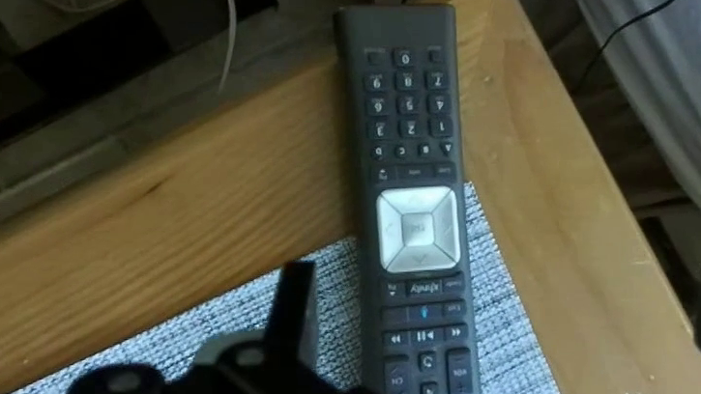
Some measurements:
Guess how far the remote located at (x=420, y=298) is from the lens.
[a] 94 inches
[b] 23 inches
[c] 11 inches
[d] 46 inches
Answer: [c]
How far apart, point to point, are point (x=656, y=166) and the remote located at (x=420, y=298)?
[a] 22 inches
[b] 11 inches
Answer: [a]
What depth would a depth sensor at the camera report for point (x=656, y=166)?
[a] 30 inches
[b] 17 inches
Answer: [a]
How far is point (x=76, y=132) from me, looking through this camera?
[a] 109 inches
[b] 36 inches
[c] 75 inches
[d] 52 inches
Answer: [b]
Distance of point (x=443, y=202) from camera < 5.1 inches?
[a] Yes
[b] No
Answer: [b]
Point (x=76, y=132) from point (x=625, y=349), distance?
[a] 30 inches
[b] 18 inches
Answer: [a]
